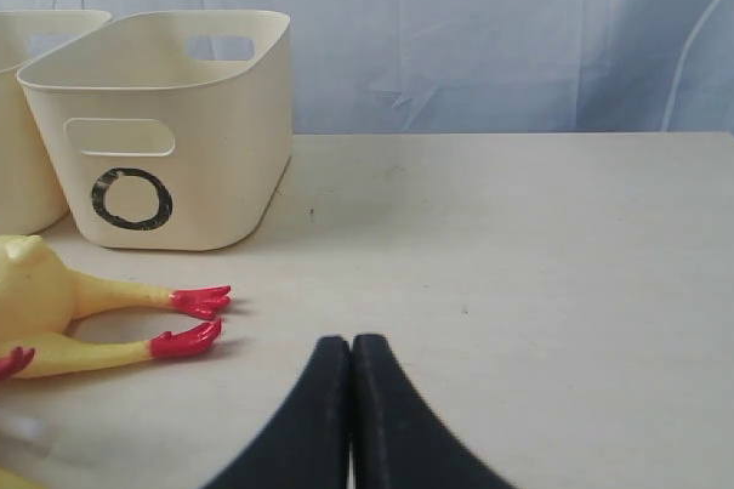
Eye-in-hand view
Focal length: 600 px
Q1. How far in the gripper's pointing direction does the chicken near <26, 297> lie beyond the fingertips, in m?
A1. 0.225 m

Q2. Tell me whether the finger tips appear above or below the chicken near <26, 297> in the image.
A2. below

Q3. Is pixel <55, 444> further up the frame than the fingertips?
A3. no

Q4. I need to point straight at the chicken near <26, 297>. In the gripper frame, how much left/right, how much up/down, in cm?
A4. left 19.3 cm / down 10.0 cm

